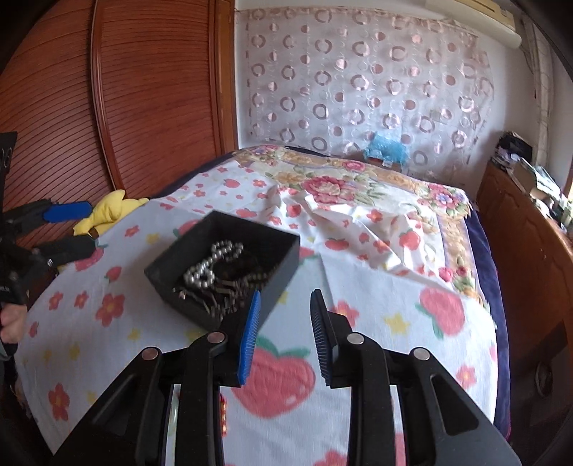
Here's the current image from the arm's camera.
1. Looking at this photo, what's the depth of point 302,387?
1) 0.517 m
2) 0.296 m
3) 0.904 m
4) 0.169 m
4
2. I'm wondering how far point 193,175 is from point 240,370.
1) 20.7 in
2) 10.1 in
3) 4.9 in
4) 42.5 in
4
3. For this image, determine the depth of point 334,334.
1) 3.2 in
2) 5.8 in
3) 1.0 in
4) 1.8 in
1
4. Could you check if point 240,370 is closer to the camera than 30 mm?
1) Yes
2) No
2
